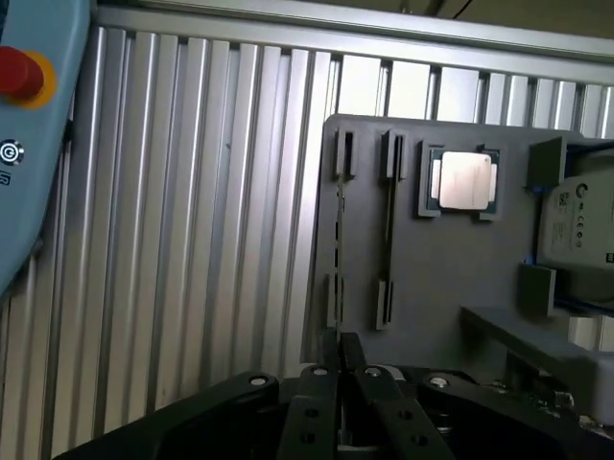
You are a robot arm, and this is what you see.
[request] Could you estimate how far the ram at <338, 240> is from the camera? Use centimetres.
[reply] 29.2 cm
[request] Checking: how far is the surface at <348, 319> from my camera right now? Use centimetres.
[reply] 29.3 cm
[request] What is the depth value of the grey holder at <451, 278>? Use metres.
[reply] 0.295 m
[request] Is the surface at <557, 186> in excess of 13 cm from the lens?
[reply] Yes
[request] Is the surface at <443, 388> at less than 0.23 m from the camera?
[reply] Yes
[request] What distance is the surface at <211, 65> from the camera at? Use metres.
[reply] 0.293 m
